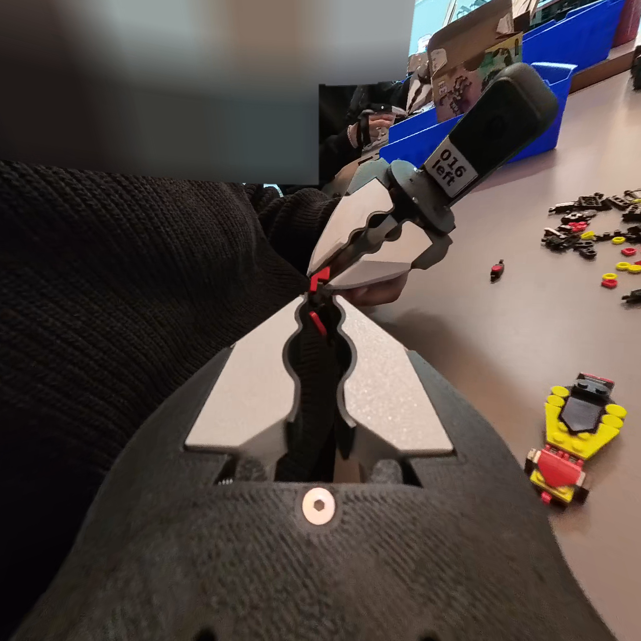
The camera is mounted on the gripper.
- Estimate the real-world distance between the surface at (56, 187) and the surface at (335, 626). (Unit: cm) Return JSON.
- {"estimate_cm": 17.0}
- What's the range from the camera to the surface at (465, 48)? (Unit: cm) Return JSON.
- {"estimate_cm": 49.7}
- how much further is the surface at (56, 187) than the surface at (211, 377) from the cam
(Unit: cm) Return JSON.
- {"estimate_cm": 3.2}
